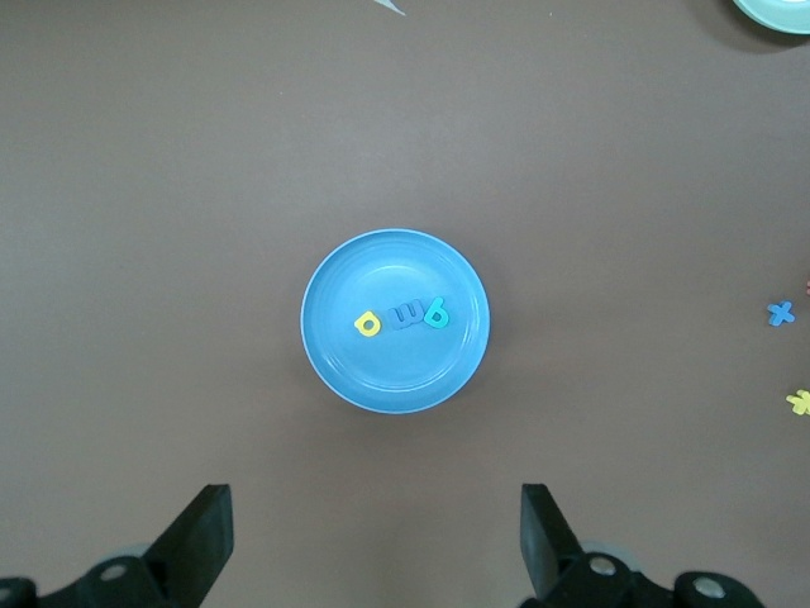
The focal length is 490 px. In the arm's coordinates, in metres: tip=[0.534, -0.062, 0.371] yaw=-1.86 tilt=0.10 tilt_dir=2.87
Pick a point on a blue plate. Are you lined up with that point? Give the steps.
Blue plate: at (395, 309)
Spot straight below the gripper: (398, 303)
Offset right in the image ~ -0.003 m
Offset up in the image ~ -0.006 m
Image right, in the arm's axes = (cos(yaw), sin(yaw)) = (cos(-1.86), sin(-1.86)) = (-0.285, -0.958)
Image up, in the arm's axes = (-sin(yaw), cos(yaw)) = (0.958, -0.285)
Move = offset right * image right + offset up * image up = -0.003 * (-0.285, -0.958) + (-0.006) * (0.958, -0.285) = (-0.005, 0.005) m
Target = tip + move = (0.534, -0.062) + (-0.005, 0.005) = (0.529, -0.057) m
Length of the move = sqrt((-0.005)**2 + 0.005**2) = 0.007 m
Lined up (within 0.02 m)? 0.007 < 0.02, so yes
